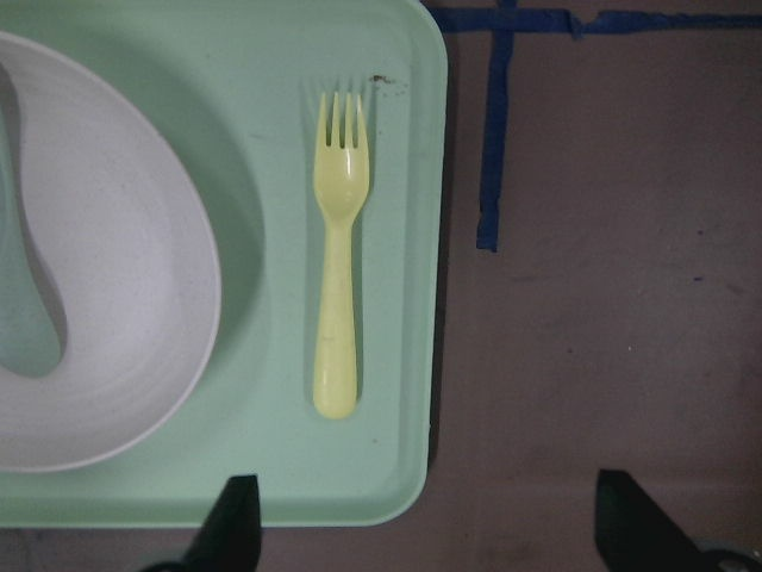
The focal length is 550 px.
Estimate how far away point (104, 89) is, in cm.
22.2
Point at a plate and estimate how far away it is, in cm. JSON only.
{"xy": [120, 298], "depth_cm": 26.6}
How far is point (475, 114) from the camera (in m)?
0.25
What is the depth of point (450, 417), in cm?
29.4
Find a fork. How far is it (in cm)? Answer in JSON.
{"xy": [337, 286], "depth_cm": 26.9}
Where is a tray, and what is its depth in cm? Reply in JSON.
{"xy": [393, 478], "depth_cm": 30.3}
